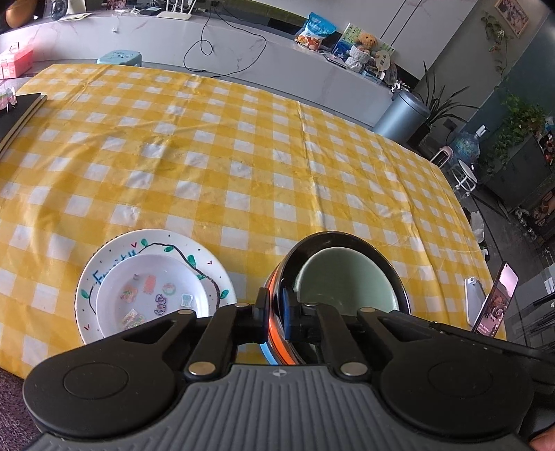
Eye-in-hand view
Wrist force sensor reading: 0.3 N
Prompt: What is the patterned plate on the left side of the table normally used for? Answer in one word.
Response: Eating

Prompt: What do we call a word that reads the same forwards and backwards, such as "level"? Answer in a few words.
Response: A palindrome

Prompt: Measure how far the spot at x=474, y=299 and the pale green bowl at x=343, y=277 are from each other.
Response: About 378 millimeters apart.

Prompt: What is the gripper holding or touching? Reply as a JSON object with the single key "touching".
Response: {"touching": "stack of bowls"}

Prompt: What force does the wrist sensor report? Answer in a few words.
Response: 0.3 N

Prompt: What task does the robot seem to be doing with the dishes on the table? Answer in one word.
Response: Stacking

